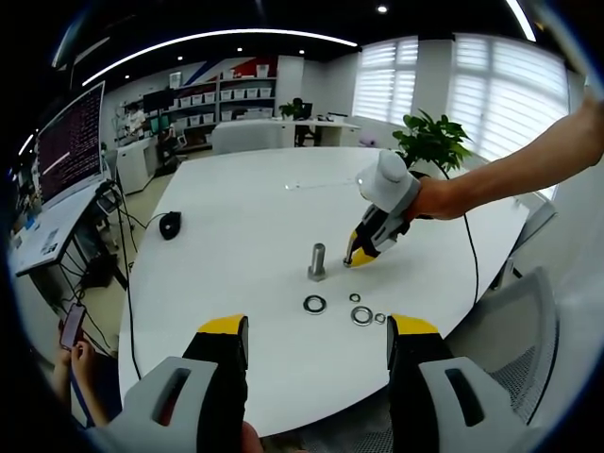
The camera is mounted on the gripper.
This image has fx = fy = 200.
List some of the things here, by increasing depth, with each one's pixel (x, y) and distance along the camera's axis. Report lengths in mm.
1. silver metal bolt: [316, 272], 335 mm
2. black computer mouse: [170, 224], 391 mm
3. green potted plant: [440, 142], 733 mm
4. white window blind: [385, 81], 2710 mm
5. white storage bin: [209, 97], 3298 mm
6. white storage bin: [262, 70], 3471 mm
7. white storage bin: [239, 93], 3560 mm
8. white storage bin: [209, 118], 3561 mm
9. white storage bin: [264, 92], 3797 mm

